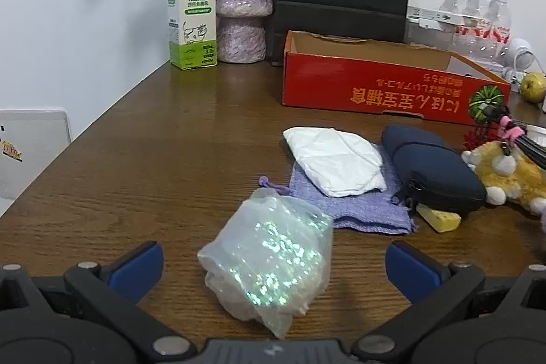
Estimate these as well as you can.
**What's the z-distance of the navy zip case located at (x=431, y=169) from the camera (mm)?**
I'd say 247 mm.

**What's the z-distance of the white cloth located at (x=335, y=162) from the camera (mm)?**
I'd say 289 mm.

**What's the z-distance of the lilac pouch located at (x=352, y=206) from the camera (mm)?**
I'd say 246 mm.

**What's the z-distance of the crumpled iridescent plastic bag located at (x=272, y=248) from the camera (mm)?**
I'd say 145 mm.

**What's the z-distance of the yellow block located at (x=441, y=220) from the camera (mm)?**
I'd say 229 mm.

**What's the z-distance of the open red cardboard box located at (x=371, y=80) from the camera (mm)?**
I'd say 421 mm.

